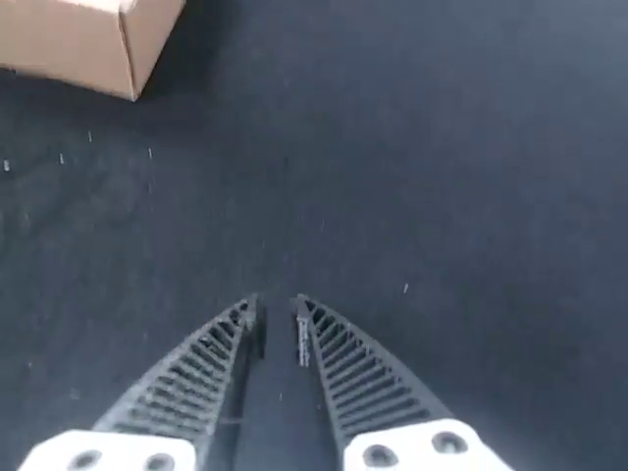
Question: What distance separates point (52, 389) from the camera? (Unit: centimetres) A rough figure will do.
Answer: 16 centimetres

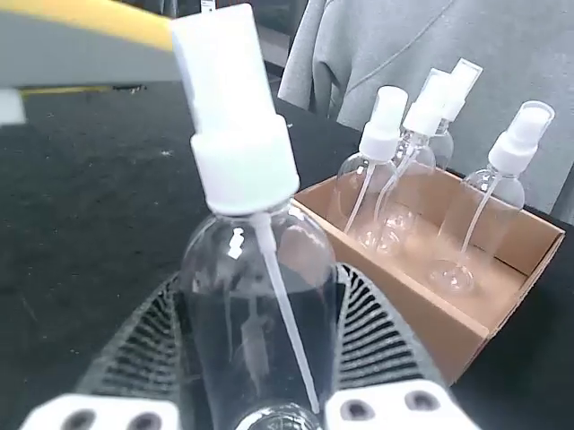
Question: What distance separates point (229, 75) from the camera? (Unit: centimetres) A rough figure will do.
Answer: 8 centimetres

